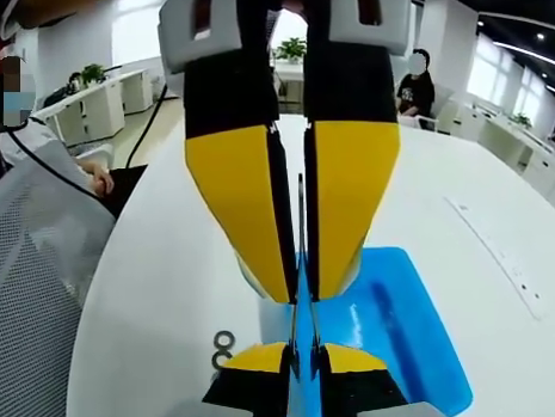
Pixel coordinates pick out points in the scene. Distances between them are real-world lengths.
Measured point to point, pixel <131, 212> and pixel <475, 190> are 69.2 cm apart.
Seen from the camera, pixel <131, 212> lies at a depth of 33.9 cm.
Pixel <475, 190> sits 45.6 cm from the camera.
